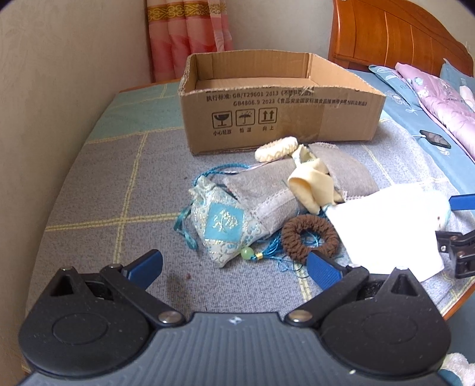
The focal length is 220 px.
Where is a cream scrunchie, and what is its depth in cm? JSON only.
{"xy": [281, 148], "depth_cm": 21.2}
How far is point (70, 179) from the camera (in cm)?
23.1
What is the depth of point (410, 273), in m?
0.07
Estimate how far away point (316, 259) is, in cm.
12.2
